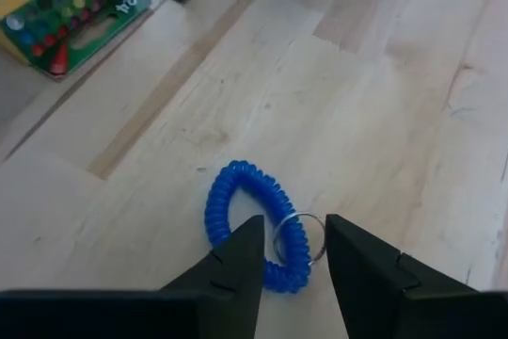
does the gripper need to shift right to line up with the green-and-yellow cardboard crayon box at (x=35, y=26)
A) Yes
B) No
-> B
How far past the fingertips, in the pointing direction, is the green-and-yellow cardboard crayon box?
A) 2.8 centimetres
B) 4.2 centimetres
C) 1.9 centimetres
D) 6.3 centimetres
-> D
What's the vertical misalignment between the gripper heading and the green-and-yellow cardboard crayon box, seen in the wrist cam?
A) down 7.2 centimetres
B) up 7.2 centimetres
-> B
